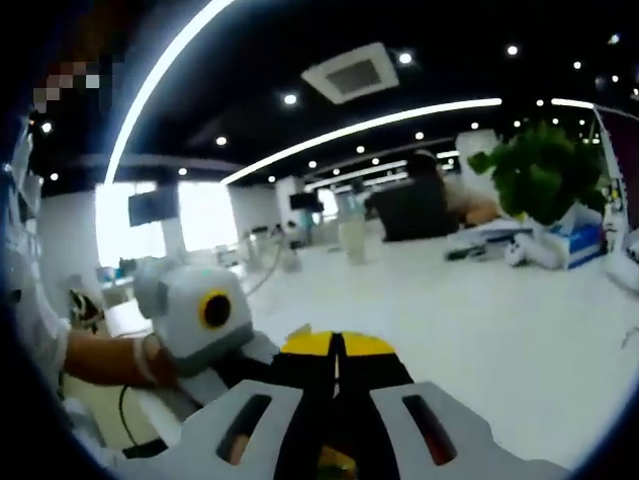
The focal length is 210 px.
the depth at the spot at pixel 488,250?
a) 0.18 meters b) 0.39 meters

b

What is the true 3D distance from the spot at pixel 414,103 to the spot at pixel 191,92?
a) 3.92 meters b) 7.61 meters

a

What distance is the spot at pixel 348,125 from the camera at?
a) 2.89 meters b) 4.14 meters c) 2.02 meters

b

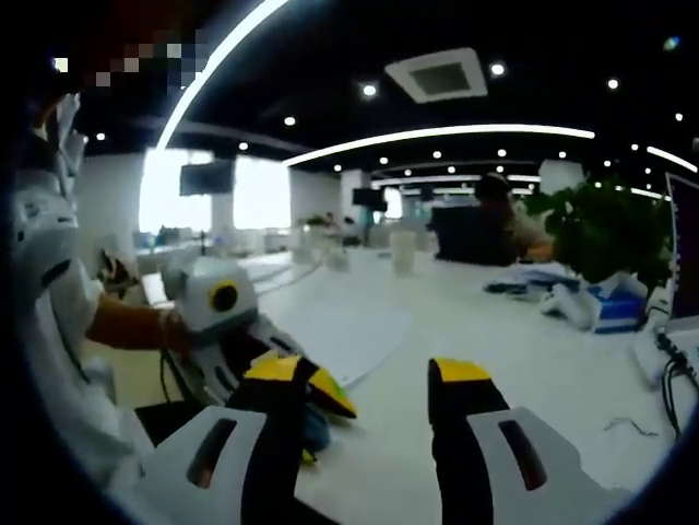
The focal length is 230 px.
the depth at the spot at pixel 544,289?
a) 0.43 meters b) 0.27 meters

a

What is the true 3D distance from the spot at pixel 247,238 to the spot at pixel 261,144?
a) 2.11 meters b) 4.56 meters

a

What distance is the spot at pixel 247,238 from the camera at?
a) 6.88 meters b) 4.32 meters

b

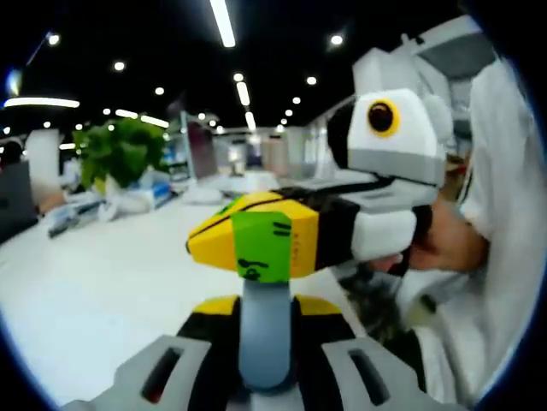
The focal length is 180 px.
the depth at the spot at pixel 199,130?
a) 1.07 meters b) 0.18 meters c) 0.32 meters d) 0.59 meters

d

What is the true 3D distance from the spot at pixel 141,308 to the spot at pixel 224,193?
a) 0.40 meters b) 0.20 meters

a

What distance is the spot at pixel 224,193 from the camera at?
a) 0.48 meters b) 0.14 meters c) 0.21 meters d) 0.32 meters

a

